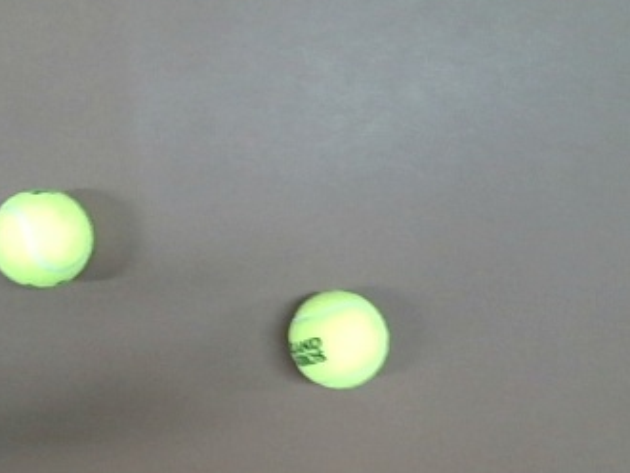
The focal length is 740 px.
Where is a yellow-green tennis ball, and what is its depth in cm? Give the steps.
Location: (41, 235)
Edge pixels: (41, 191), (41, 287)
Size in pixels = 287 - 191 = 96 px
Physical size ~ 6.3 cm
Depth = focal length * physical size / size in pixels = 740 * 6.3 / 96 = 48.6 cm
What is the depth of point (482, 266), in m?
0.537
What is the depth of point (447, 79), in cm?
51.2
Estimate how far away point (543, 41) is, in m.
0.506
